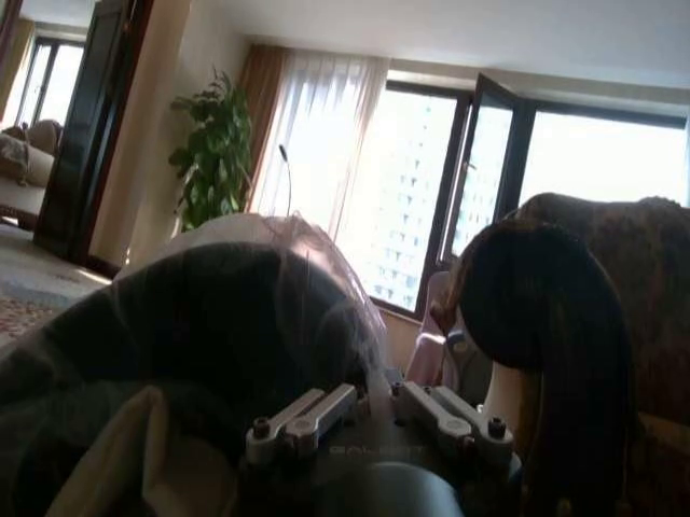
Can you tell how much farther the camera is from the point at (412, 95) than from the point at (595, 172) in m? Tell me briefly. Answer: Around 0.6 m, I think.
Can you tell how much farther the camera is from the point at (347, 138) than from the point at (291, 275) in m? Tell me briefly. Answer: Around 3.4 m, I think.
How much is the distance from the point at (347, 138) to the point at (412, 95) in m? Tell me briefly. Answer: About 0.8 m.
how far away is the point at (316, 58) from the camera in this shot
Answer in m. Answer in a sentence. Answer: That's 3.9 m.
